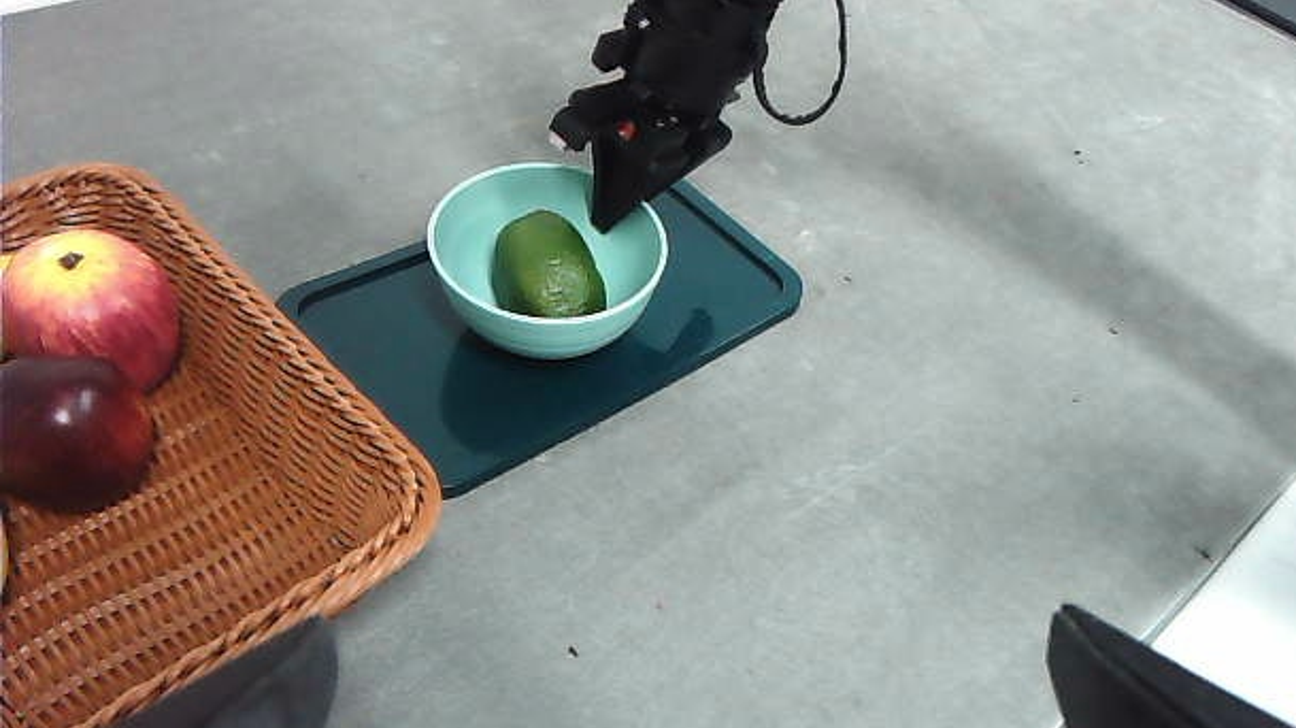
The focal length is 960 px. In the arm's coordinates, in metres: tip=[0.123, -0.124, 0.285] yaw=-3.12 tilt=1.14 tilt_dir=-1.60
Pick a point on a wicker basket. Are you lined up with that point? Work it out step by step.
Wicker basket: pixel (235, 511)
Where the gripper would land if it went straight down: below the picture
Error right in the picture ≈ -0.182 m
Error up in the picture ≈ 0.203 m
Picture right, in the arm's axes = (cos(yaw), sin(yaw)) = (cos(-3.12), sin(-3.12)) = (-1.000, -0.022)
Picture up, in the arm's axes = (-sin(yaw), cos(yaw)) = (0.022, -1.000)
Move = error right × picture right + error up × picture up = -0.182 × (-1.000, -0.022) + 0.203 × (0.022, -1.000) = (0.186, -0.199) m
Target = tip + move = (0.123, -0.124) + (0.186, -0.199) = (0.309, -0.323) m
Length of the move = √(0.186² + (-0.199)²) = 0.272 m
Lined up (within 0.02 m)? 0.272 ≥ 0.02, so no
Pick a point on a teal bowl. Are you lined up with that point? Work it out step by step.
Teal bowl: pixel (473, 303)
Where the gripper would land if it went straight down: below the picture
Error right in the picture ≈ -0.090 m
Error up in the picture ≈ 0.304 m
Picture right, in the arm's axes = (cos(yaw), sin(yaw)) = (cos(-3.12), sin(-3.12)) = (-1.000, -0.022)
Picture up, in the arm's axes = (-sin(yaw), cos(yaw)) = (0.022, -1.000)
Move = error right × picture right + error up × picture up = -0.090 × (-1.000, -0.022) + 0.304 × (0.022, -1.000) = (0.097, -0.302) m
Target = tip + move = (0.123, -0.124) + (0.097, -0.302) = (0.220, -0.426) m
Length of the move = √(0.097² + (-0.302)²) = 0.317 m
Lined up (within 0.02 m)? 0.317 ≥ 0.02, so no
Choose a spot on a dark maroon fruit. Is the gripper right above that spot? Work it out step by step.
Dark maroon fruit: pixel (71, 431)
Where the gripper would land if it went straight down: below the picture
Error right in the picture ≈ -0.229 m
Error up in the picture ≈ 0.198 m
Picture right, in the arm's axes = (cos(yaw), sin(yaw)) = (cos(-3.12), sin(-3.12)) = (-1.000, -0.022)
Picture up, in the arm's axes = (-sin(yaw), cos(yaw)) = (0.022, -1.000)
Move = error right × picture right + error up × picture up = -0.229 × (-1.000, -0.022) + 0.198 × (0.022, -1.000) = (0.233, -0.193) m
Target = tip + move = (0.123, -0.124) + (0.233, -0.193) = (0.356, -0.317) m
Length of the move = √(0.233² + (-0.193)²) = 0.303 m
Lined up (within 0.02 m)? 0.303 ≥ 0.02, so no
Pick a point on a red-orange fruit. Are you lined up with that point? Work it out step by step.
Red-orange fruit: pixel (88, 305)
Where the gripper would land if it went straight down: below the picture
Error right in the picture ≈ -0.243 m
Error up in the picture ≈ 0.257 m
Picture right, in the arm's axes = (cos(yaw), sin(yaw)) = (cos(-3.12), sin(-3.12)) = (-1.000, -0.022)
Picture up, in the arm's axes = (-sin(yaw), cos(yaw)) = (0.022, -1.000)
Move = error right × picture right + error up × picture up = -0.243 × (-1.000, -0.022) + 0.257 × (0.022, -1.000) = (0.249, -0.252) m
Target = tip + move = (0.123, -0.124) + (0.249, -0.252) = (0.372, -0.376) m
Length of the move = √(0.249² + (-0.252)²) = 0.354 m
Lined up (within 0.02 m)? 0.354 ≥ 0.02, so no
